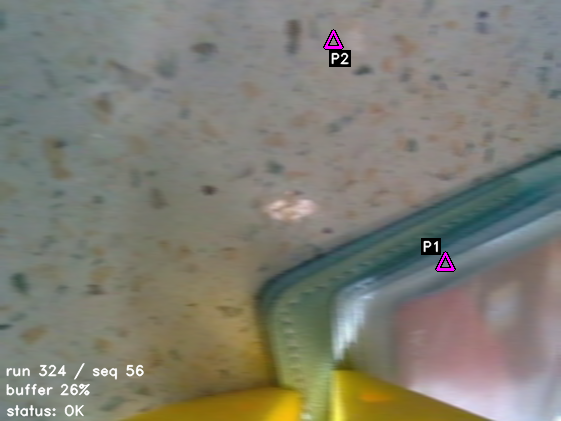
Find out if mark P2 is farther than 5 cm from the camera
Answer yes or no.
yes
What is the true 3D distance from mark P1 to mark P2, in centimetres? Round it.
4
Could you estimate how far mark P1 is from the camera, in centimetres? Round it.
8
